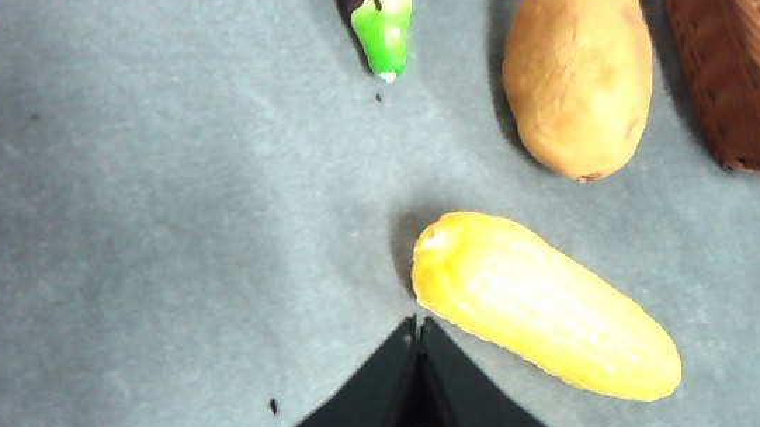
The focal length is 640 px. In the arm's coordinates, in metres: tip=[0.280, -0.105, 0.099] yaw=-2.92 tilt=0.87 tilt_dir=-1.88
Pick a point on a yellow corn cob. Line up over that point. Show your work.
Yellow corn cob: at (483, 273)
Spot straight below the gripper: (276, 379)
Gap right in the picture: about 0.058 m
Gap up in the picture: about 0.034 m
Picture right, in the arm's axes = (cos(yaw), sin(yaw)) = (cos(-2.92), sin(-2.92)) = (-0.976, -0.220)
Picture up, in the arm's axes = (-sin(yaw), cos(yaw)) = (0.220, -0.976)
Move = gap right * picture right + gap up * picture up = 0.058 * (-0.976, -0.220) + 0.034 * (0.220, -0.976) = (-0.049, -0.046) m
Goal = tip + move = (0.280, -0.105) + (-0.049, -0.046) = (0.231, -0.151) m
Distance to move = sqrt((-0.049)^2 + (-0.046)^2) = 0.067 m
Lined up before the move (within 0.02 m)? 0.067 >= 0.02, so no
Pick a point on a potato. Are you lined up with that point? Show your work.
Potato: at (578, 76)
Spot straight below the gripper: (276, 379)
Gap right in the picture: about 0.098 m
Gap up in the picture: about 0.117 m
Picture right, in the arm's axes = (cos(yaw), sin(yaw)) = (cos(-2.92), sin(-2.92)) = (-0.976, -0.220)
Picture up, in the arm's axes = (-sin(yaw), cos(yaw)) = (0.220, -0.976)
Move = gap right * picture right + gap up * picture up = 0.098 * (-0.976, -0.220) + 0.117 * (0.220, -0.976) = (-0.070, -0.136) m
Goal = tip + move = (0.280, -0.105) + (-0.070, -0.136) = (0.210, -0.241) m
Distance to move = sqrt((-0.070)^2 + (-0.136)^2) = 0.153 m
Lined up (within 0.02 m)? 0.153 >= 0.02, so no
